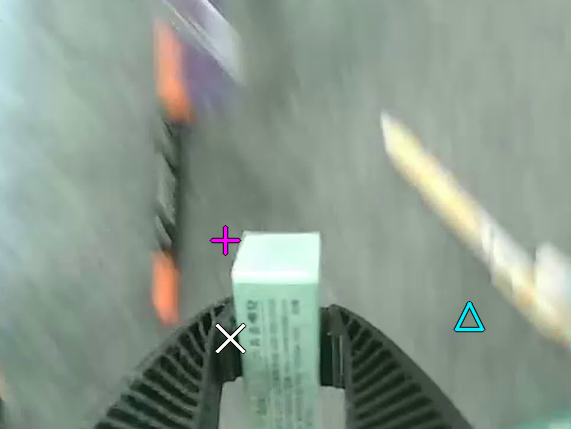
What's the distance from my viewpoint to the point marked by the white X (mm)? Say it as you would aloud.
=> One hundred seventeen millimetres.
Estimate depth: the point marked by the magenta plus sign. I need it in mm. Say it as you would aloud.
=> Two hundred seventy-six millimetres.
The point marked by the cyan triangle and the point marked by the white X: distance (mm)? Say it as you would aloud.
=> One hundred eighty-eight millimetres.
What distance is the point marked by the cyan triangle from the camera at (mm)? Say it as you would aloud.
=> Two hundred seventy millimetres.
